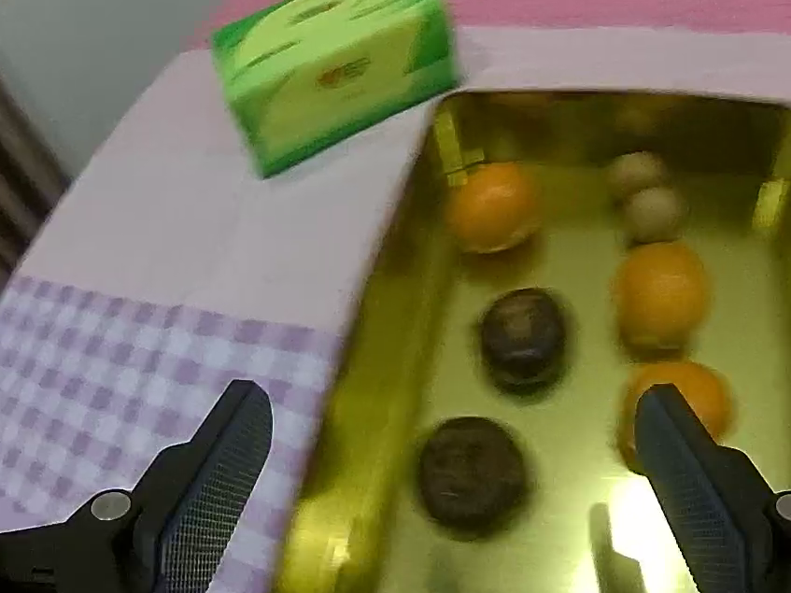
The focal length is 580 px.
### From a fixed spot the same distance from both, which of the small orange @ (497, 206) or the green box @ (326, 63) would need less zoom to fill the frame?
the green box

### Should I tell someone to clear more table space for the green box @ (326, 63) than for the small orange @ (497, 206)?
yes

